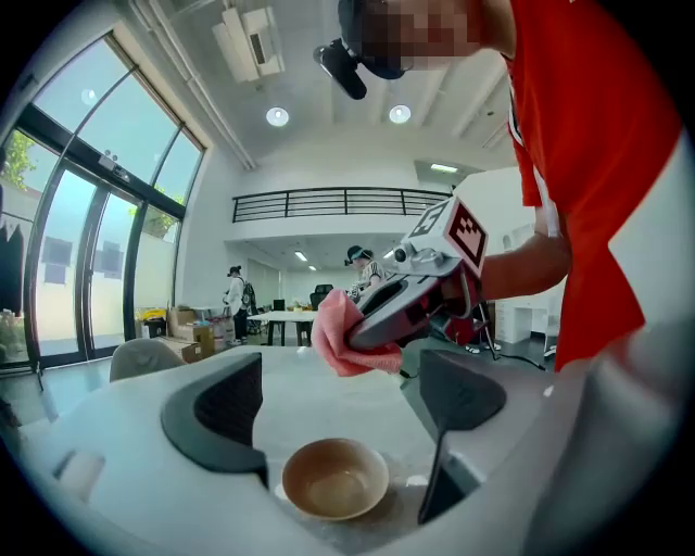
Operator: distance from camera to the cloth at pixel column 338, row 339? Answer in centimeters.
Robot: Approx. 14 centimeters
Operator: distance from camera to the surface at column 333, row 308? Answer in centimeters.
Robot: Approx. 14 centimeters
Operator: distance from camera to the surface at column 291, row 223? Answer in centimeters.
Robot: Approx. 353 centimeters
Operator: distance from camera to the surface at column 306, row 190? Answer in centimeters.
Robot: Approx. 362 centimeters
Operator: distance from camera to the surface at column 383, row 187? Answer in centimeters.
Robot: Approx. 369 centimeters
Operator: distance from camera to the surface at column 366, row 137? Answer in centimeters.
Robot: Approx. 379 centimeters
